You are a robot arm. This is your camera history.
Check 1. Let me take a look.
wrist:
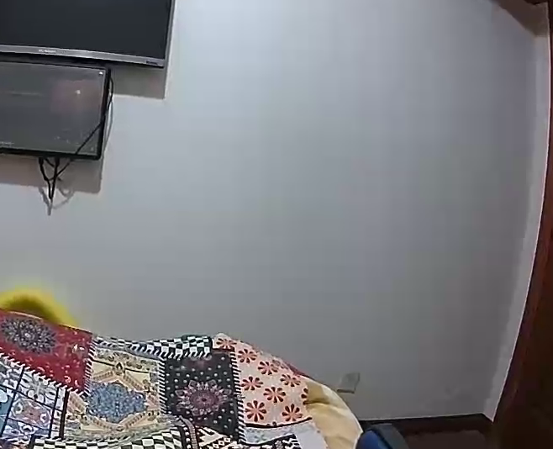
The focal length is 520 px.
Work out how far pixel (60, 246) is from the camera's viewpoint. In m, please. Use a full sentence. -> Measured from the camera, pixel (60, 246) is 1.53 m away.
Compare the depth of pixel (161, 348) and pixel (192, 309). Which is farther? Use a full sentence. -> Depth comparison of pixel (161, 348) and pixel (192, 309): the farther is pixel (192, 309).
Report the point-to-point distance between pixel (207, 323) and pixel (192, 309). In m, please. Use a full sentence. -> The Euclidean distance from pixel (207, 323) to pixel (192, 309) measures 0.08 m.
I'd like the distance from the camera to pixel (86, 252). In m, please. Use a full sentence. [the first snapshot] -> The distance from the camera to pixel (86, 252) comes out to 1.56 m.
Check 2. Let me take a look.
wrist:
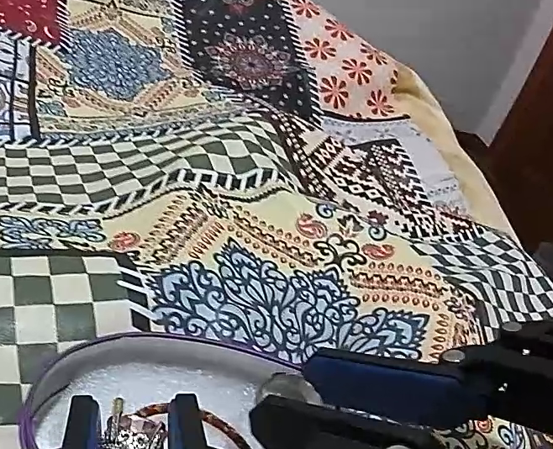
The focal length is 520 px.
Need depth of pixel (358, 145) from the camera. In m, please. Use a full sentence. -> Pixel (358, 145) sits 0.57 m from the camera.
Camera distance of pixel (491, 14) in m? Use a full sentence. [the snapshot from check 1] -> From the lens, pixel (491, 14) is about 2.07 m away.
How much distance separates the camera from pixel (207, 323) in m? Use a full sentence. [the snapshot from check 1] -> The range from the camera to pixel (207, 323) is 1.74 m.
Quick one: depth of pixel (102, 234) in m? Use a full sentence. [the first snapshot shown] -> The estimated depth of pixel (102, 234) from the camera is 1.58 m.
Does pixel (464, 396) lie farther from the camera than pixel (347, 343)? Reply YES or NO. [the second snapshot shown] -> NO
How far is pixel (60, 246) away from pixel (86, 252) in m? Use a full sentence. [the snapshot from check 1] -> In the real scene, pixel (60, 246) and pixel (86, 252) are separated by 0.09 m, point to point.
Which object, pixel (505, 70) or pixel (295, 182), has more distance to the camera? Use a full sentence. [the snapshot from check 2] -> Of pixel (505, 70) and pixel (295, 182), the one sitting further away is pixel (505, 70).
